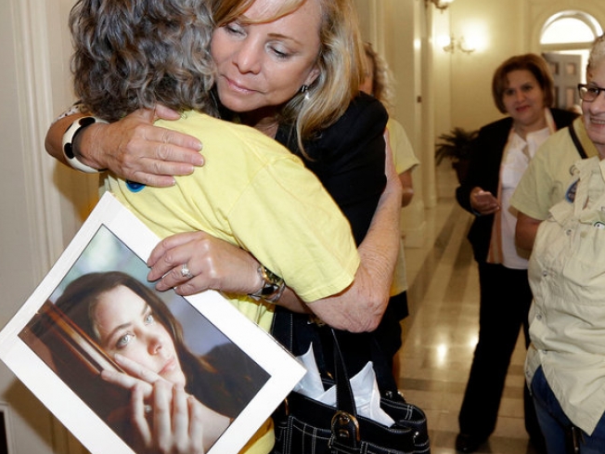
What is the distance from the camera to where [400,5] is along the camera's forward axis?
908 cm

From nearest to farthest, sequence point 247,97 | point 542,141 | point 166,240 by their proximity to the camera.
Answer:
point 166,240, point 247,97, point 542,141

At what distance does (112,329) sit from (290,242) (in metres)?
0.32

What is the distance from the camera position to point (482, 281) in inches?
134

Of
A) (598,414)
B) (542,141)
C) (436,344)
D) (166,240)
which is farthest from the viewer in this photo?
(436,344)

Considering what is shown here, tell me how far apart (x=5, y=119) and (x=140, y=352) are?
1.24 m

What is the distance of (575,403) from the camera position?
1.68 meters

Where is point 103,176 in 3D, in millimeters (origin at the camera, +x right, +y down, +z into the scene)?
(-385, -97, 1322)

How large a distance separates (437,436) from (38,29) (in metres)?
2.78

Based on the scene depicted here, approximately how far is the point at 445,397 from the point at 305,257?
3392mm

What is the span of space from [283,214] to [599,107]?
4.02 feet

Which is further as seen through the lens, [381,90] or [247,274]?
[381,90]

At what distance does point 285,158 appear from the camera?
3.33 ft

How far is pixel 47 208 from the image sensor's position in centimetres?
205

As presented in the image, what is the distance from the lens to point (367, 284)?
3.66 ft

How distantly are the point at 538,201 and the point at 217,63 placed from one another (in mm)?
1858

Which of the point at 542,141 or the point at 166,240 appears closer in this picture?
the point at 166,240

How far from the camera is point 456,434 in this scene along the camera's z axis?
3.63 metres

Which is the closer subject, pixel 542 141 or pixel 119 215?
pixel 119 215

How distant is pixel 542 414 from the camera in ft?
6.34

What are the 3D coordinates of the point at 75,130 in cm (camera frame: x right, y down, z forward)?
(-43, -18, 131)

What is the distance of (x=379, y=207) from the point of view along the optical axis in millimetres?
1458

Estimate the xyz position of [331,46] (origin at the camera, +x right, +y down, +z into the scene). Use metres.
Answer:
(0.05, -0.34, 1.28)
